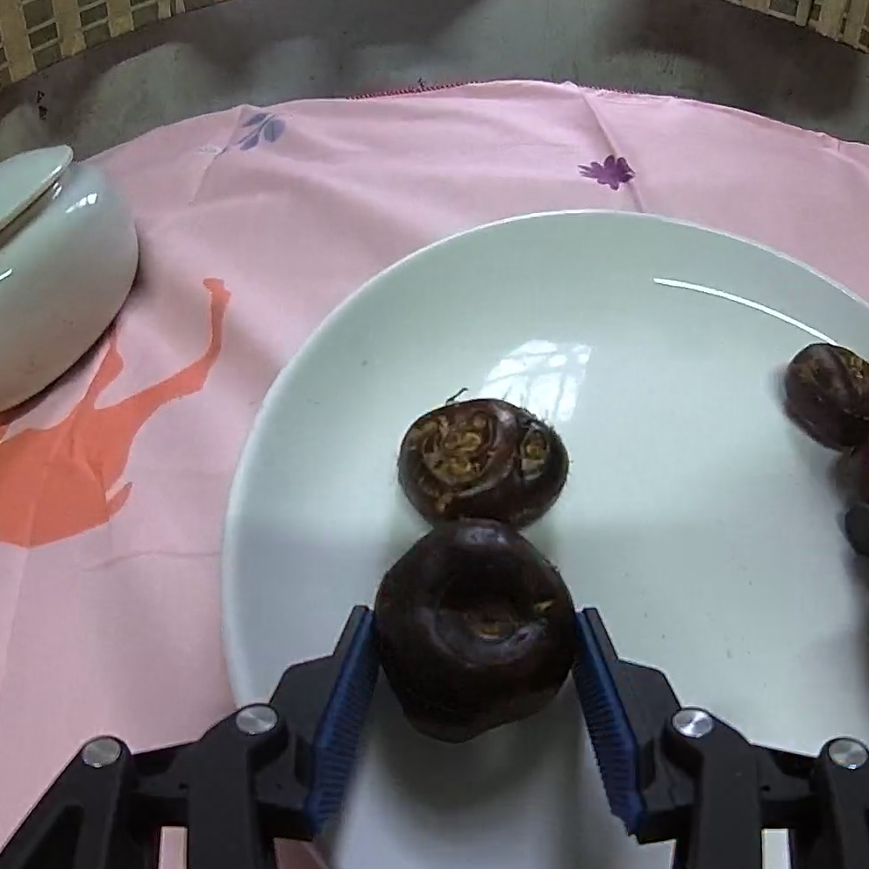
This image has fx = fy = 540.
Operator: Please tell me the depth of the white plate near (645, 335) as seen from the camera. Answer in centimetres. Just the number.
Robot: 18.4
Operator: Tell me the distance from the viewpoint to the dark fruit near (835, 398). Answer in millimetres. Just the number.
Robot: 153
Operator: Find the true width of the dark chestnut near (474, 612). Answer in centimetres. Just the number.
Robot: 4.2
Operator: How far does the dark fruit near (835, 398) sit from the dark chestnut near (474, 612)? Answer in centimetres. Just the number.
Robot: 14.3
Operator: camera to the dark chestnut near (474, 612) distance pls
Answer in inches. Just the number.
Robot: 4.3
